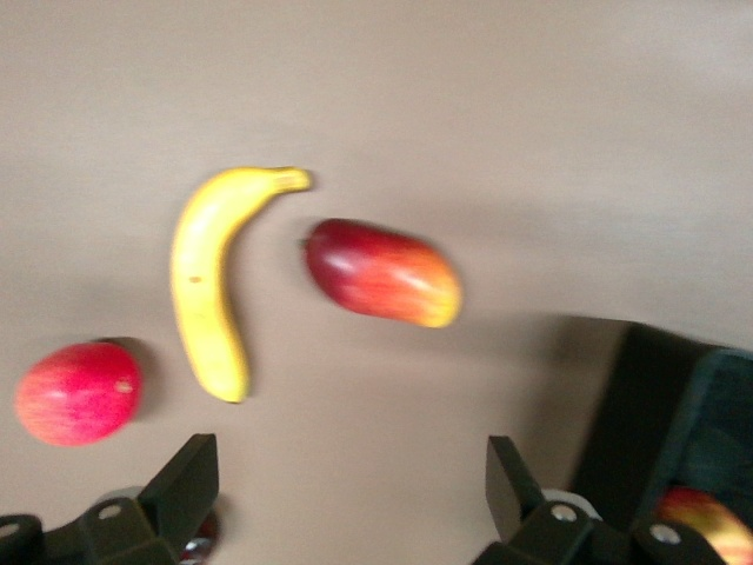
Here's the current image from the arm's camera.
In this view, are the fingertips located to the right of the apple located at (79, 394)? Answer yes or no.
Yes.

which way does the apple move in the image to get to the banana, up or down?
Up.

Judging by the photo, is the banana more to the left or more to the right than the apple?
Right.

